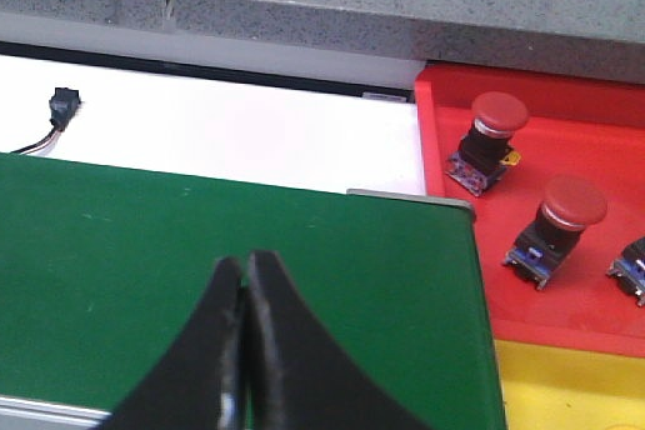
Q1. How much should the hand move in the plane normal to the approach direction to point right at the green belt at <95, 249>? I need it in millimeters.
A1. Move the gripper 87 mm to the left and 112 mm down.

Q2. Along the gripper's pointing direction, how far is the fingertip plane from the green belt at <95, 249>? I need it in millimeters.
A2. The green belt at <95, 249>: 206 mm.

